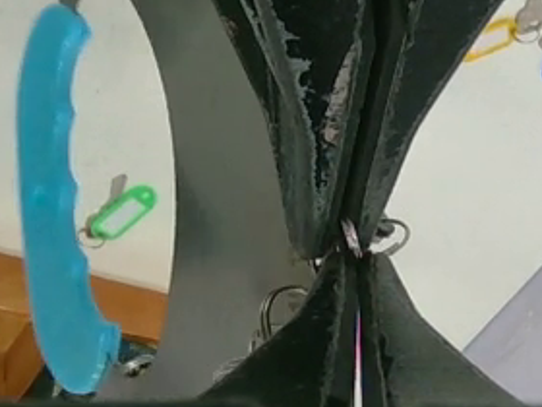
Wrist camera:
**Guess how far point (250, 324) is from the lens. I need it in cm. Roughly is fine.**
Estimated at 17cm.

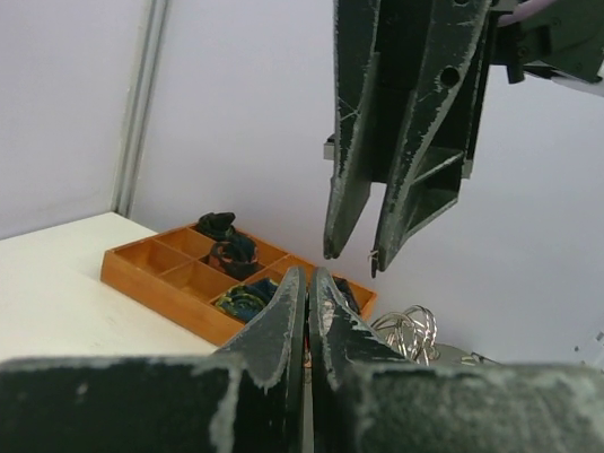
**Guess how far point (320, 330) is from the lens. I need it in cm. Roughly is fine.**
Estimated at 9cm.

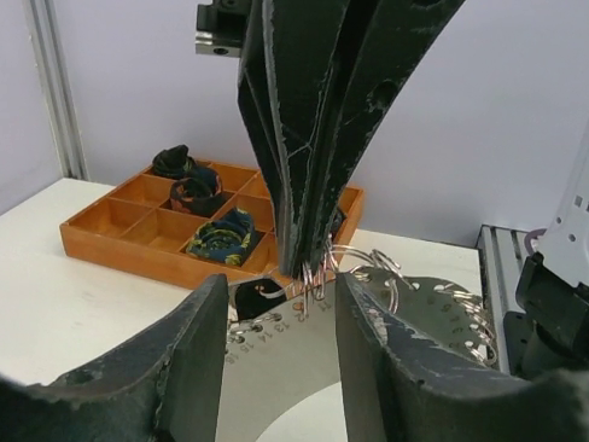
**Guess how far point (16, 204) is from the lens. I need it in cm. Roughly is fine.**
Estimated at 76cm.

